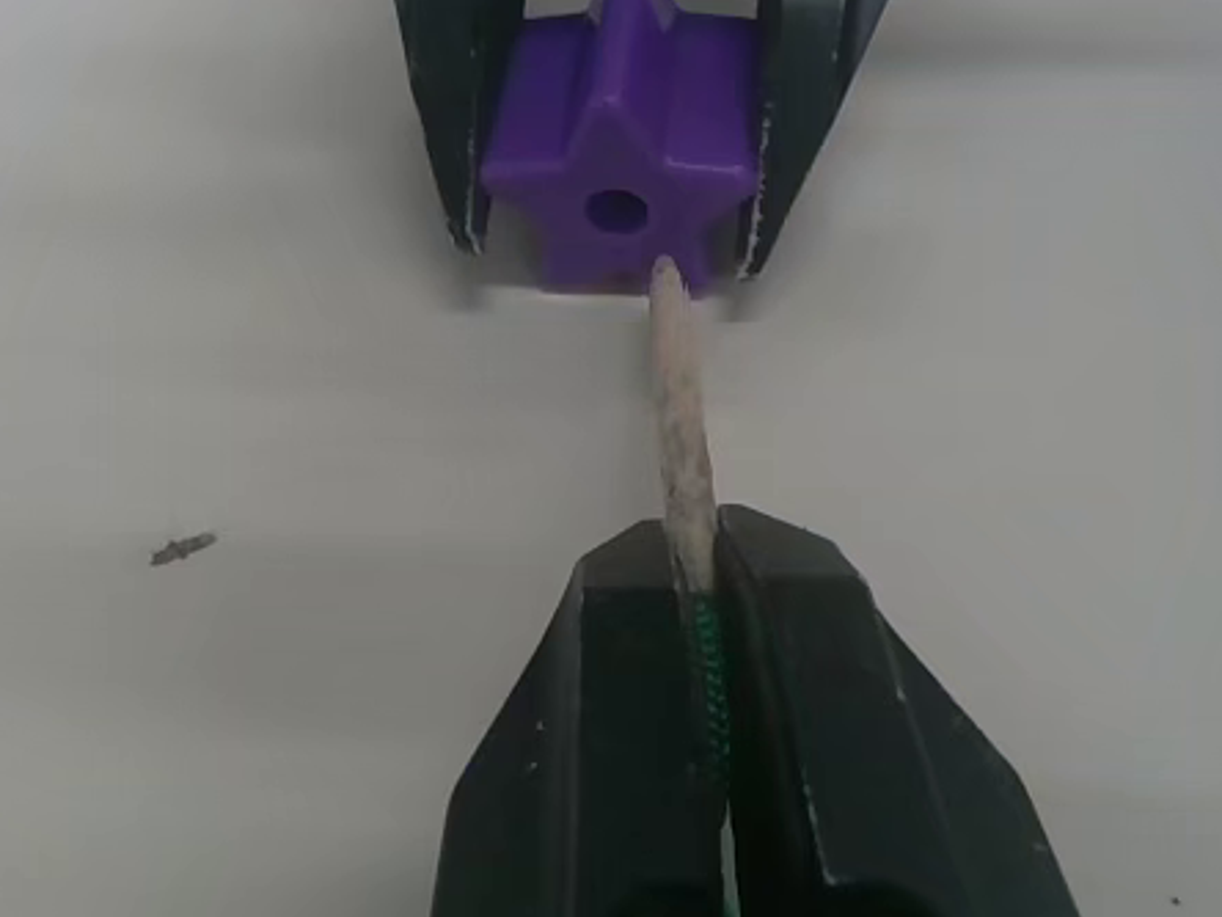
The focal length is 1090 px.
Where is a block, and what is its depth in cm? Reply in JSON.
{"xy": [623, 161], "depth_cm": 12.8}
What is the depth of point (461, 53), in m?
0.13
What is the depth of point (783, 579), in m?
0.08
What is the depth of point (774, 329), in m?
0.15
